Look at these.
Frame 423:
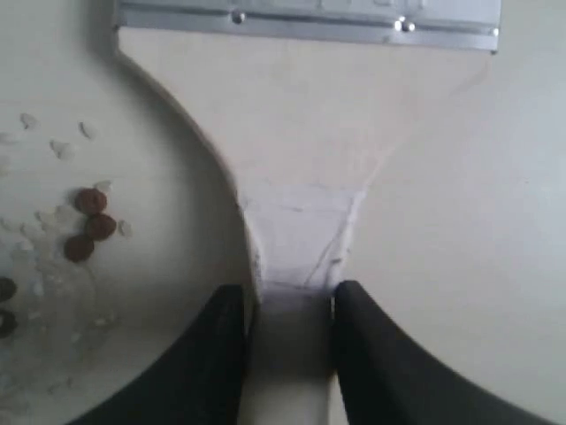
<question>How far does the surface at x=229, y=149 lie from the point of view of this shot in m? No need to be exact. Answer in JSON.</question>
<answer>{"value_m": 0.10}</answer>
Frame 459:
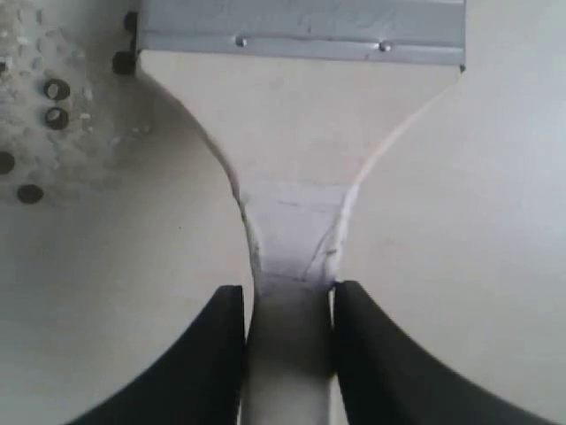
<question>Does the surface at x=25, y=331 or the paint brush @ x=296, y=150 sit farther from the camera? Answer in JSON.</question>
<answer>{"value": "surface at x=25, y=331"}</answer>
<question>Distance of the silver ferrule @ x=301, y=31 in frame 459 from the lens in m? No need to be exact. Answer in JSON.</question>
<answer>{"value_m": 0.11}</answer>
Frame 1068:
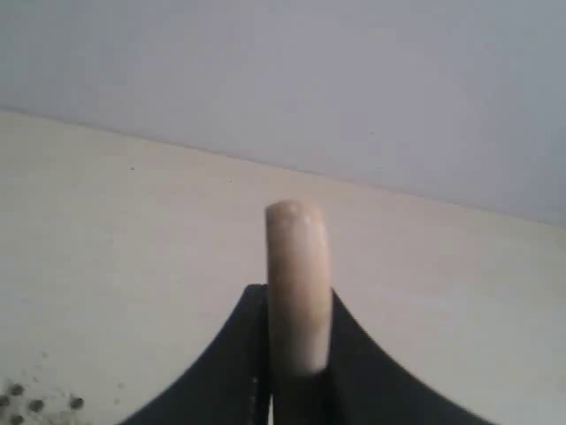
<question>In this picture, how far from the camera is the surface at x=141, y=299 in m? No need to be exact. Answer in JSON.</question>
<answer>{"value_m": 0.39}</answer>
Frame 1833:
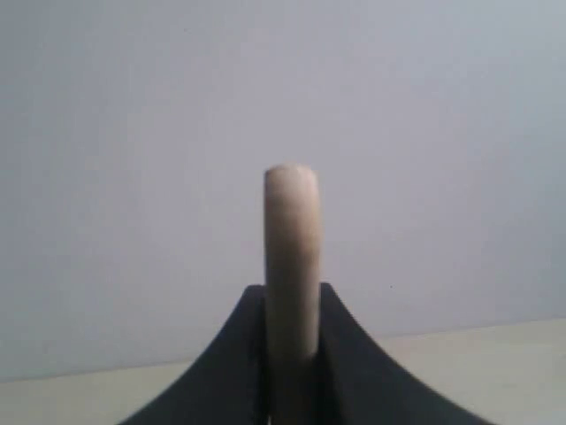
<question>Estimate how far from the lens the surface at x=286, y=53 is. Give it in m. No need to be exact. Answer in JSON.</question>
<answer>{"value_m": 0.48}</answer>
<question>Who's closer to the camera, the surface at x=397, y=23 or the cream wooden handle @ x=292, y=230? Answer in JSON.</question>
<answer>{"value": "cream wooden handle @ x=292, y=230"}</answer>
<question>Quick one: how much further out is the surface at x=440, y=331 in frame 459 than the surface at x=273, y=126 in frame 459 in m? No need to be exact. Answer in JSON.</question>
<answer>{"value_m": 0.10}</answer>
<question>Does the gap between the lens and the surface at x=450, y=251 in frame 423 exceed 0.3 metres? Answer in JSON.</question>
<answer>{"value": false}</answer>
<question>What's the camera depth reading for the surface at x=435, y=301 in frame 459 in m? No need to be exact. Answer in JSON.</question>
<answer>{"value_m": 0.20}</answer>
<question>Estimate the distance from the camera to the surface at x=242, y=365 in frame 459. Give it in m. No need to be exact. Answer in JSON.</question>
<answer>{"value_m": 0.11}</answer>
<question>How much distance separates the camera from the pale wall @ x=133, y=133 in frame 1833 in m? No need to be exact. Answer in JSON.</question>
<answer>{"value_m": 0.49}</answer>
